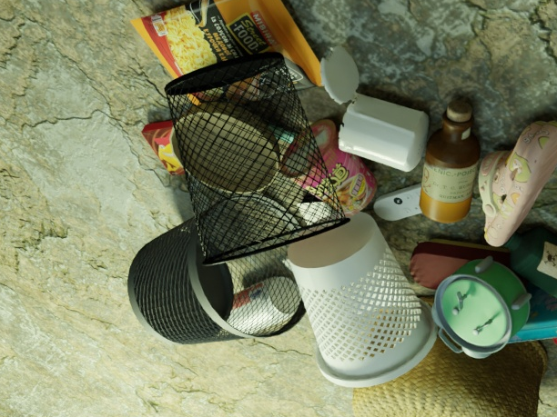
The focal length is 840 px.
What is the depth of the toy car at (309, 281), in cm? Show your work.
Edge pixels: (282, 259), (304, 300)
Actual size parallel to the image plane ≈ 7.7 cm
Apparent size = √((304 - 282)² + (300 - 259)²) = 47 px
Depth = focal length · actual size / apparent size = 840 · 7.7 / 47 = 137.6 cm
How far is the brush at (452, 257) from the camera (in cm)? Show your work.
Edge pixels: (413, 279), (507, 250)
Actual size parallel to the image plane ≈ 14.5 cm
Apparent size = √((507 - 413)² + (279 - 250)²) = 98 px
Depth = focal length · actual size / apparent size = 840 · 14.5 / 98 = 124.3 cm
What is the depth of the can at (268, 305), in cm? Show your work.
Edge pixels: (232, 304), (299, 304)
Actual size parallel to the image plane ≈ 11.7 cm
Apparent size = 299 - 232 = 67 px
Depth = focal length · actual size / apparent size = 840 · 11.7 / 67 = 146.7 cm
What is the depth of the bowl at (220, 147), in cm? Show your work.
Edge pixels: (174, 147), (278, 147)
Actual size parallel to the image plane ≈ 14.2 cm
Apparent size = 278 - 174 = 104 px
Depth = focal length · actual size / apparent size = 840 · 14.2 / 104 = 114.7 cm
